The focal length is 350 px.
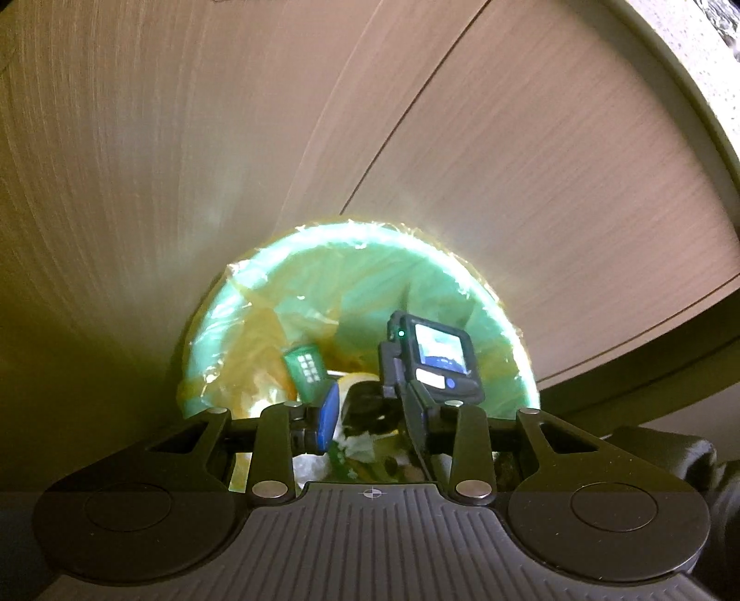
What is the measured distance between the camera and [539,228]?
10.96 inches

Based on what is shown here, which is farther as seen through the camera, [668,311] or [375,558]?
[668,311]

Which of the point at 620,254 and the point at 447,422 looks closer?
the point at 447,422

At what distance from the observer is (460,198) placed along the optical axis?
0.923 ft

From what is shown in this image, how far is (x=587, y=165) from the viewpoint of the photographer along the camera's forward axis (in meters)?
0.21

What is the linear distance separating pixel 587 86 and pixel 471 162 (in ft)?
0.38

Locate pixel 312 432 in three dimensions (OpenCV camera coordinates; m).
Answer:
(-0.017, 0.037, 0.099)

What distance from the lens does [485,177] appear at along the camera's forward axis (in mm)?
258

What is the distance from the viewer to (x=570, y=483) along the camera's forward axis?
2.22 inches

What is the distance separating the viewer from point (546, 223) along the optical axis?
27.2 centimetres

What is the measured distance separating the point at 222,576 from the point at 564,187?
0.993 ft

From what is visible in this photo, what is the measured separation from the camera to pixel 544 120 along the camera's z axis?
0.20 m

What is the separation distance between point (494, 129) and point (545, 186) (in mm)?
63

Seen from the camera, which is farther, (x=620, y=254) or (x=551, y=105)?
(x=620, y=254)

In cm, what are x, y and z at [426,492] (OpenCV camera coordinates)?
(1.1, 3.6, 6.1)

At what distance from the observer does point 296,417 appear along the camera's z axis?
9.9 centimetres

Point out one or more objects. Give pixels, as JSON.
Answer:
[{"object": "yellow-lined green bin", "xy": [500, 324]}]

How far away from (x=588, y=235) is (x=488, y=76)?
16.7cm
